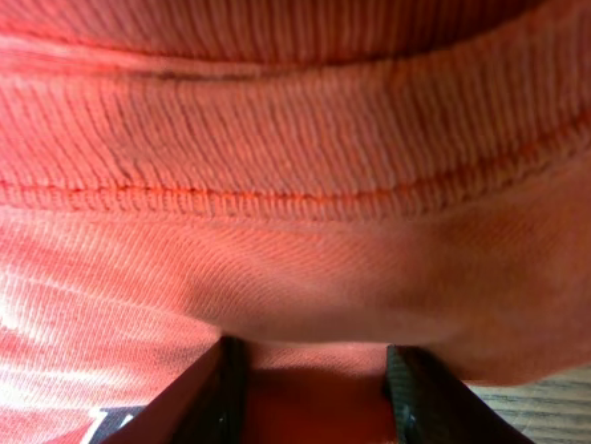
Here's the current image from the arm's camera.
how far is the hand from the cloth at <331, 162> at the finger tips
0.052 m.

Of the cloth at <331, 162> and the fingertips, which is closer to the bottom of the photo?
The fingertips.

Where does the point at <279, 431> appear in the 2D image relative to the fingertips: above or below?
Below.

